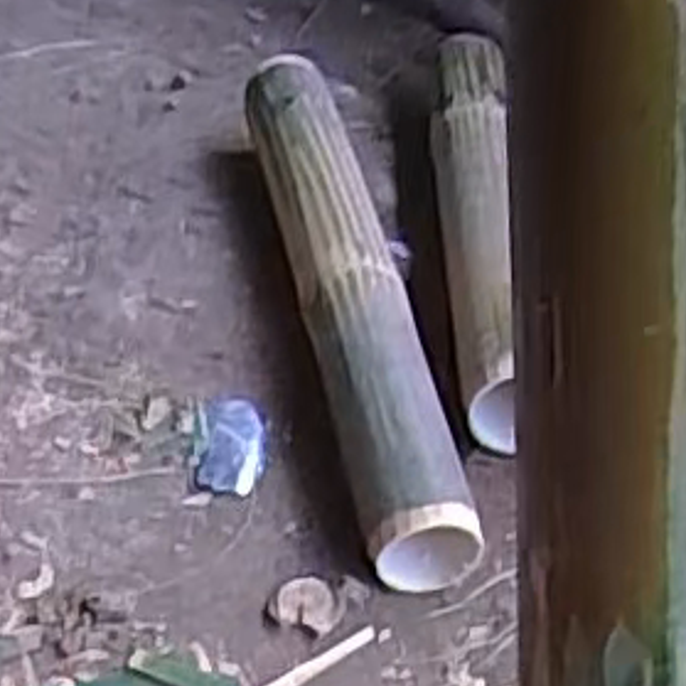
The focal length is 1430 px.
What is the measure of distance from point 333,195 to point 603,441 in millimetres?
764

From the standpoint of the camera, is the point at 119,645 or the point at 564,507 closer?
the point at 564,507

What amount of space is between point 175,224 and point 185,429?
0.797ft

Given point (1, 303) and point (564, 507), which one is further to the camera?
point (1, 303)

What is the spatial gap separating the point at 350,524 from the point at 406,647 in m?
0.086

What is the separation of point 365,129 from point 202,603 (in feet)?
2.086

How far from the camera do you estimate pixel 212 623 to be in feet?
2.633

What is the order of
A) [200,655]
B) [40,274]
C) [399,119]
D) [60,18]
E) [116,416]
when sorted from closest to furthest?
1. [200,655]
2. [116,416]
3. [40,274]
4. [399,119]
5. [60,18]

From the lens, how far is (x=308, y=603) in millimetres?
818

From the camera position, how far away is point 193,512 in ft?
2.875

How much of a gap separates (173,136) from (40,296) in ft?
0.855

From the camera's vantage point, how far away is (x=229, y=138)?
1.209m

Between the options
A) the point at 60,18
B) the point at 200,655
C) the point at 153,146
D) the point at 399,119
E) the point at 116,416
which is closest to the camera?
the point at 200,655

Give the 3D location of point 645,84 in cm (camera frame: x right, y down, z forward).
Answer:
(6.2, -5.3, 29.5)

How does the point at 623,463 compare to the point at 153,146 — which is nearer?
the point at 623,463

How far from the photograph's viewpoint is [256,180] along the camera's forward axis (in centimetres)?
115.4

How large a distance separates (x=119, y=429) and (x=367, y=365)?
6.84 inches

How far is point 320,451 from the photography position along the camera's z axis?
2.974ft

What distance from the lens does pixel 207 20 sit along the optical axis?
1664mm

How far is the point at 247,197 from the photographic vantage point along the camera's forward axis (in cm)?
113.1

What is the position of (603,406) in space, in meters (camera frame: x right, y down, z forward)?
(0.054, 0.013, 0.296)

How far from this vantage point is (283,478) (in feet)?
2.976

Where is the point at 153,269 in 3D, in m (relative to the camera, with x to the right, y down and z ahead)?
(-0.142, -0.055, 1.075)
